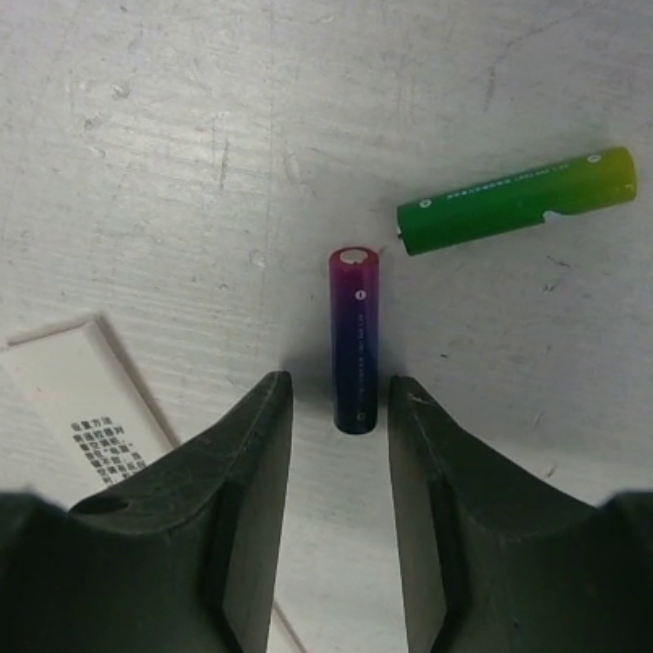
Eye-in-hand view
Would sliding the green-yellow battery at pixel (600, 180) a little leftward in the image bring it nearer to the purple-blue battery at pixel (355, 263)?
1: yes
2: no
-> 1
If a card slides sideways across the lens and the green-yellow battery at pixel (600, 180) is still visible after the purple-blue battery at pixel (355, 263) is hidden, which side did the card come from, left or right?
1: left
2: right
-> 1
